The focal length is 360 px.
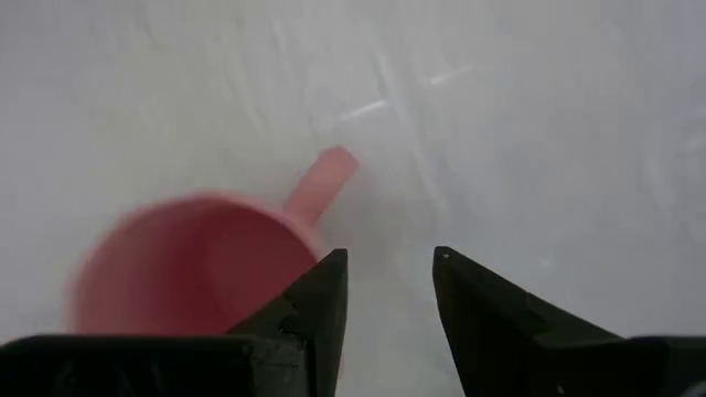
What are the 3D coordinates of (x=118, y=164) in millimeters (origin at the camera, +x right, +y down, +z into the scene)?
(-133, -20, 199)

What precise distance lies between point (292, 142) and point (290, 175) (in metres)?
0.019

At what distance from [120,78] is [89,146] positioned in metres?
0.042

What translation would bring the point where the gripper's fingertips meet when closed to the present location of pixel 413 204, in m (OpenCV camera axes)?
(0.023, -0.016, 0.096)

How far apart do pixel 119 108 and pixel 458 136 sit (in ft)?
0.627

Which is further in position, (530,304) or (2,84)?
(2,84)

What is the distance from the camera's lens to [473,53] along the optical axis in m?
0.201

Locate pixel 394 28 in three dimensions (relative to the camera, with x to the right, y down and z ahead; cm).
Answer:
(2.2, -9.7, 19.9)

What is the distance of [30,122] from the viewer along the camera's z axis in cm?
19.6

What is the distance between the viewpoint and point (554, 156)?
205 mm

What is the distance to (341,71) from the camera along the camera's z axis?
7.87 inches

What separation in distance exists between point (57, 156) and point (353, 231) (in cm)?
17.1

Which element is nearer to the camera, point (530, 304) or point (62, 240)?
point (530, 304)

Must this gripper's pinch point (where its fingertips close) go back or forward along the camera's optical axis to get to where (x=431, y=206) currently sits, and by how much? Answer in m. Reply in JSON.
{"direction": "forward", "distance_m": 0.096}

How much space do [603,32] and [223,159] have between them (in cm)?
22.9

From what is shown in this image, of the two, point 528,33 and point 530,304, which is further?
point 528,33

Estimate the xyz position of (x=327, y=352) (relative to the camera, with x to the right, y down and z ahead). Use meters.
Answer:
(-0.006, 0.030, 0.071)

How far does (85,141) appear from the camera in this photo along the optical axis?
0.649 feet

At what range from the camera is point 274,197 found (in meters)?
0.203

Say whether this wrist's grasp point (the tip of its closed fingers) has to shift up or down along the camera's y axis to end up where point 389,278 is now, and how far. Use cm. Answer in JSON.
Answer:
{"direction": "down", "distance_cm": 2.6}

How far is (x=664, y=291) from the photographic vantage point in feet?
0.694

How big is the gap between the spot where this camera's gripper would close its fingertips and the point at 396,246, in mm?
98

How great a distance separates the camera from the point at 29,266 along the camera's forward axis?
20.1cm

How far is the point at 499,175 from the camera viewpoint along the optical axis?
20.5 cm

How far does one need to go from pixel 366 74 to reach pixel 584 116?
0.128 metres
